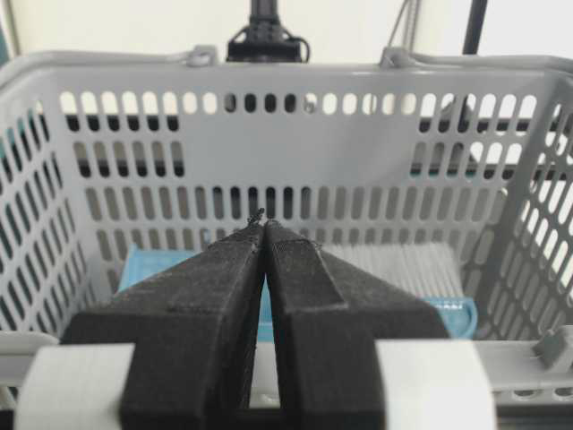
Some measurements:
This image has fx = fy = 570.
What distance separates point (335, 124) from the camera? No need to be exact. about 42 cm
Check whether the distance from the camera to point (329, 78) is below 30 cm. no
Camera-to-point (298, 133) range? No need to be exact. about 43 cm
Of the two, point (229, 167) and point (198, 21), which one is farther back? point (198, 21)
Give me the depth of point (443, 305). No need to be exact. about 43 cm
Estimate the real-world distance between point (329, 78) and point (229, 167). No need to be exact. about 10 cm
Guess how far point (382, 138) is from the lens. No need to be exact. about 43 cm
